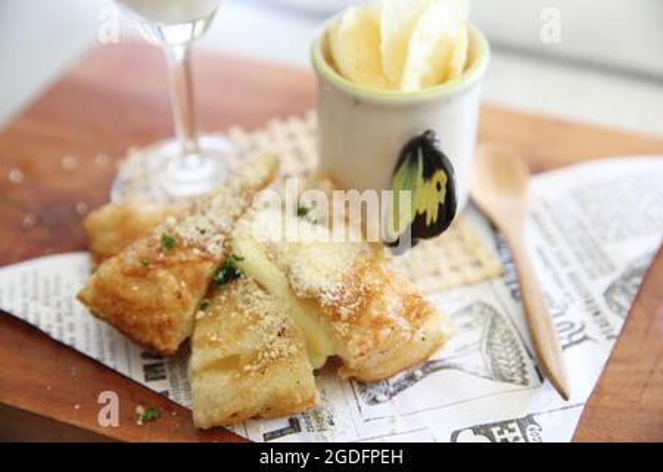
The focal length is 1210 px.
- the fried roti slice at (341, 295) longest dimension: 9 centimeters
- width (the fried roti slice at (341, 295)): 5 centimeters
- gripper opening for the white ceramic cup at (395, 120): 8 centimeters
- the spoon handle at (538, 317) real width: 1 centimeter
